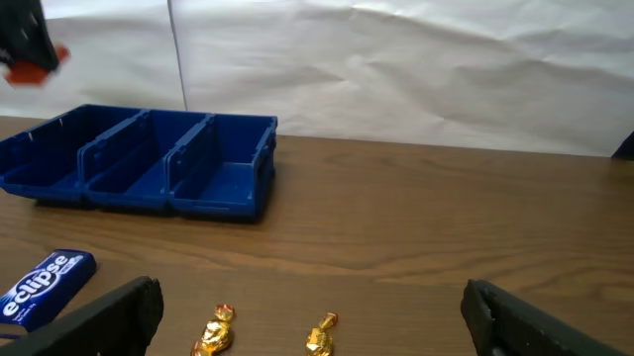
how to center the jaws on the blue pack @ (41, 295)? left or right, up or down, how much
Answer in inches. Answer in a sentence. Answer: The move is 8.7 inches to the left and 5.0 inches down.
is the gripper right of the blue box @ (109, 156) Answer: Yep.
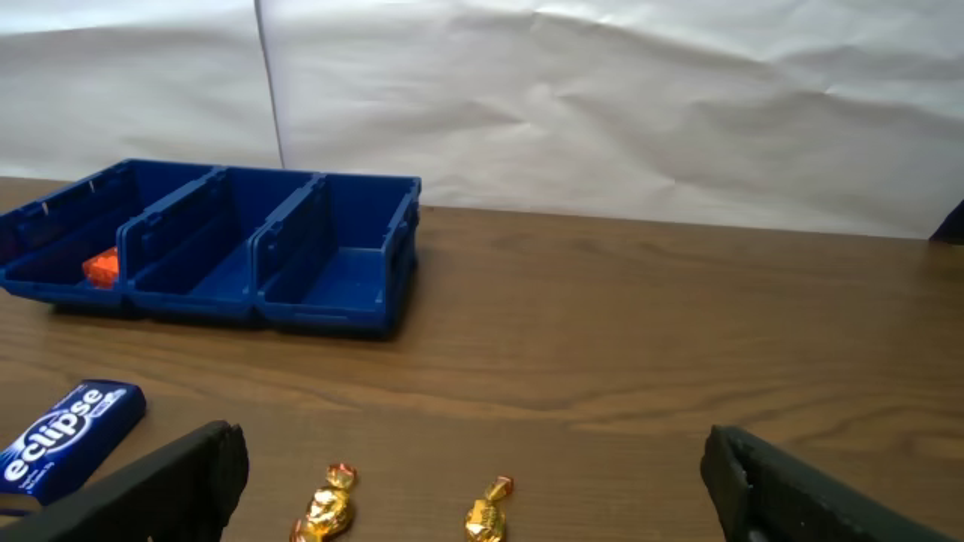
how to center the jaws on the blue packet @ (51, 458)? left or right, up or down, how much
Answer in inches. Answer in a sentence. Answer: The move is 8.7 inches to the left and 5.0 inches down.
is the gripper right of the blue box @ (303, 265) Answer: Yep.
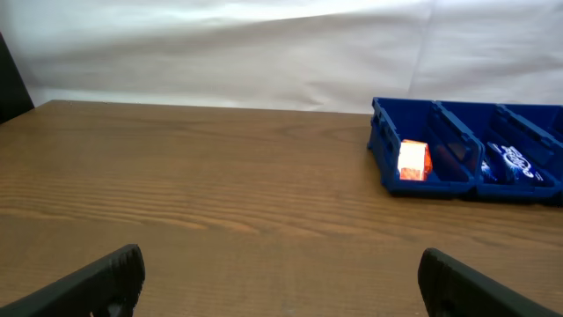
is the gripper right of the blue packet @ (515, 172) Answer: Nope.
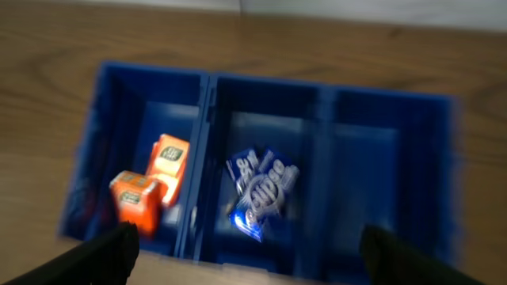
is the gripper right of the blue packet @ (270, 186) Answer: Nope.
